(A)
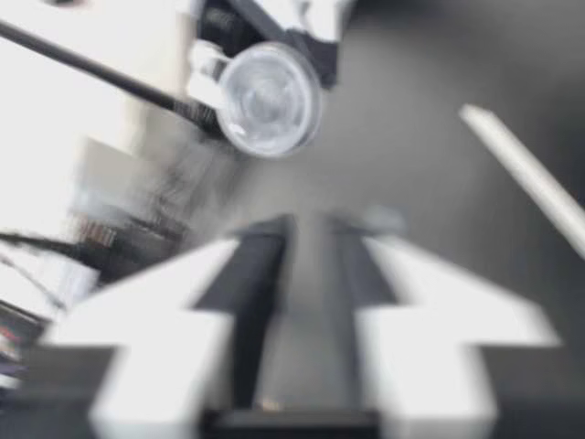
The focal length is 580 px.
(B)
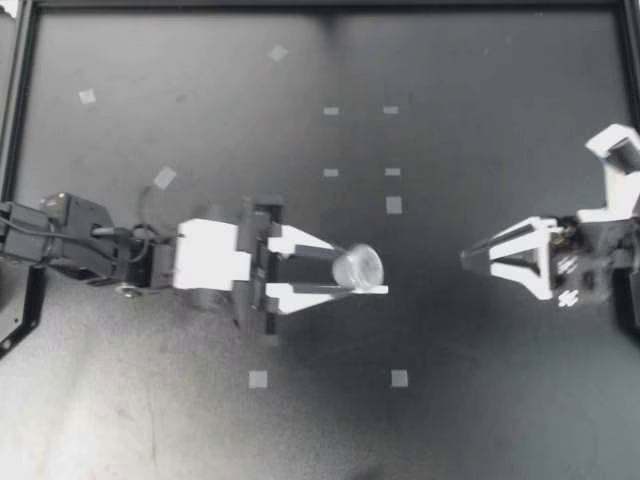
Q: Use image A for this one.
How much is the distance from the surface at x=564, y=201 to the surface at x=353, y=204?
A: about 20.6 cm
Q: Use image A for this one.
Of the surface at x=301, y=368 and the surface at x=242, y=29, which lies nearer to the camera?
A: the surface at x=242, y=29
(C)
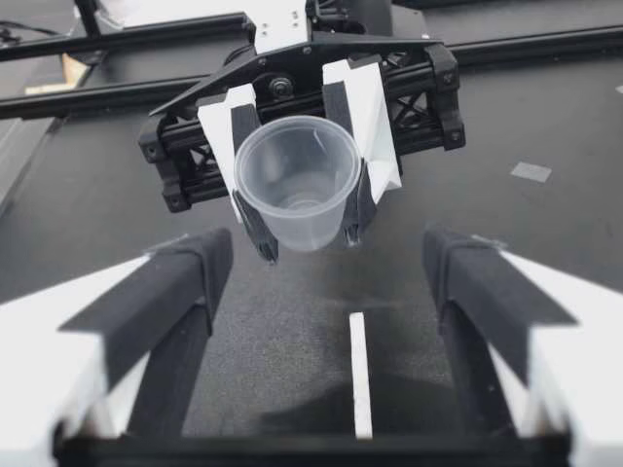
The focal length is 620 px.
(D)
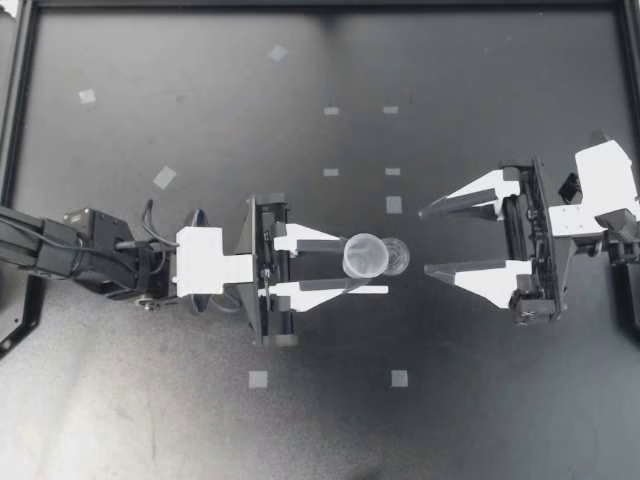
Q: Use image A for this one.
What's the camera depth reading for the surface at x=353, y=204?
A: about 47.8 cm
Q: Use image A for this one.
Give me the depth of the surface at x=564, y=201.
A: about 29.1 cm
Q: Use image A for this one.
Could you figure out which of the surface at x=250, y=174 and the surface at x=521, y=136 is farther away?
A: the surface at x=250, y=174
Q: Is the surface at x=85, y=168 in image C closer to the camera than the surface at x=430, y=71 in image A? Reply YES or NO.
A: NO
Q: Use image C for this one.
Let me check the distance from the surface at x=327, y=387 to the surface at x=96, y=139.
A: about 39.7 cm
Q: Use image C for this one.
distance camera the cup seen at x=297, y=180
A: about 25.5 cm
